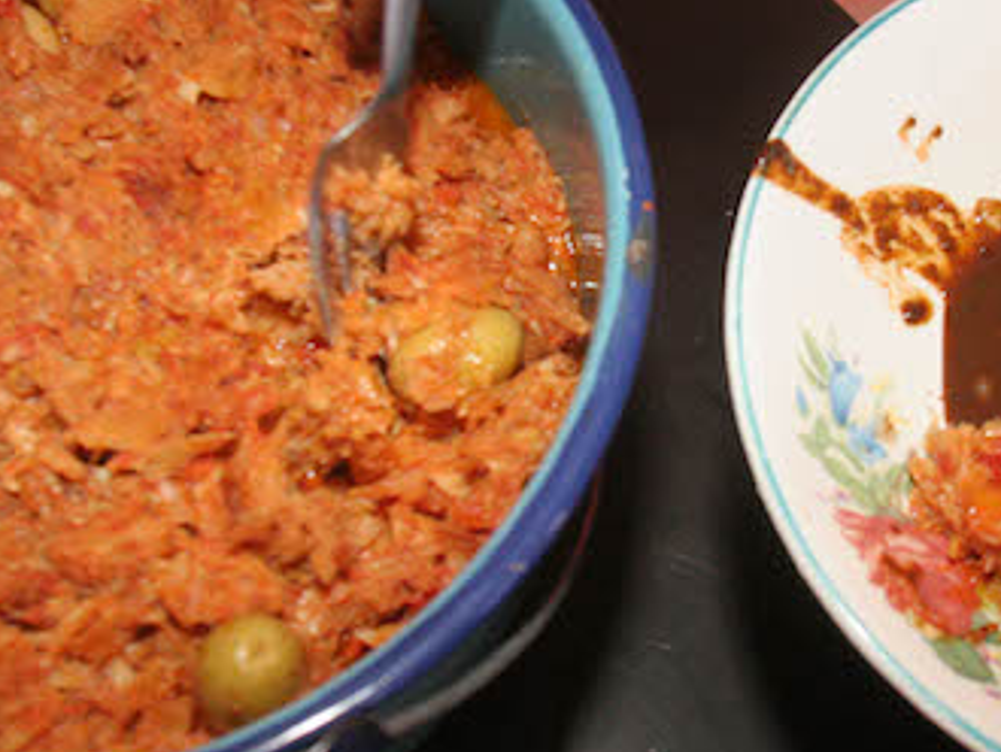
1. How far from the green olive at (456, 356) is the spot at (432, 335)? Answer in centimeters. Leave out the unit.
0.7
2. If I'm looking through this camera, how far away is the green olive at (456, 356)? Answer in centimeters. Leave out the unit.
32.7
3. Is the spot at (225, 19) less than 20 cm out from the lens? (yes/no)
No
